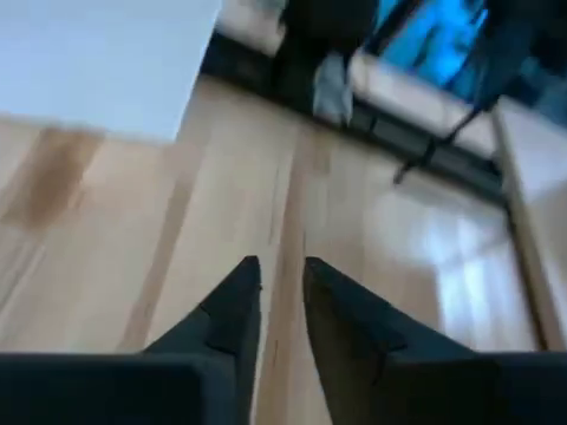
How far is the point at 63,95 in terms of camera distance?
29.9 centimetres

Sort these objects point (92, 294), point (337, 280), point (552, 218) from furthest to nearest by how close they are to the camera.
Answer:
point (552, 218) → point (92, 294) → point (337, 280)

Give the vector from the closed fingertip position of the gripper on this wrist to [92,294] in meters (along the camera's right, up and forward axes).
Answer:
(-0.143, -0.042, 0.162)

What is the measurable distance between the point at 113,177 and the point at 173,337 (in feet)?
0.98

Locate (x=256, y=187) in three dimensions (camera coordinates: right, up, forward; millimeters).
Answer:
(-28, 26, 389)

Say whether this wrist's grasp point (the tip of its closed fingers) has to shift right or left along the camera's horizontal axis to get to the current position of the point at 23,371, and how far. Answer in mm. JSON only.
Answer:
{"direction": "left", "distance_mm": 25}

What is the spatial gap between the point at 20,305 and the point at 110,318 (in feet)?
0.20

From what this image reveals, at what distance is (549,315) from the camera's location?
255 millimetres

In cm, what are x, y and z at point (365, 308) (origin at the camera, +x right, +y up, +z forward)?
(1.6, -1.9, 7.5)

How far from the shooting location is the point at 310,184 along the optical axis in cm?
42.3

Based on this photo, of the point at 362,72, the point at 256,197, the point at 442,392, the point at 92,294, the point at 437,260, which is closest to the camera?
the point at 442,392

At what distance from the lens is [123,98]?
0.31 meters

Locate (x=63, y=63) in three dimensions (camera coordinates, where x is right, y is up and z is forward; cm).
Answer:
(-16.7, 11.3, 27.6)

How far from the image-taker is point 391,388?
2.15 inches

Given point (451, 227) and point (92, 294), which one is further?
point (451, 227)

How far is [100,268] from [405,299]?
0.964 ft

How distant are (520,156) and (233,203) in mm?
252

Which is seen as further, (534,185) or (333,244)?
(333,244)

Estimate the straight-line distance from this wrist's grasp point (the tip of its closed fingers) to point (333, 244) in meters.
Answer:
0.29

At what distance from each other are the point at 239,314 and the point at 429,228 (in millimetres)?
442

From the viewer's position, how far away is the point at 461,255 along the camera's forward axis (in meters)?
0.47

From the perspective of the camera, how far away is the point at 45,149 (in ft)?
1.02

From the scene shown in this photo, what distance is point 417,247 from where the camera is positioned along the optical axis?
0.45 m

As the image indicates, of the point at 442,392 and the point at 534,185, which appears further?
the point at 534,185

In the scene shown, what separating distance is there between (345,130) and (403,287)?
0.20 m

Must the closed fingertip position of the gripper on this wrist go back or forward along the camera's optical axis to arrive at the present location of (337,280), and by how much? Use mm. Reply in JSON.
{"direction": "back", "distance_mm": 20}

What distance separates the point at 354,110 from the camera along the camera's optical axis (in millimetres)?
492
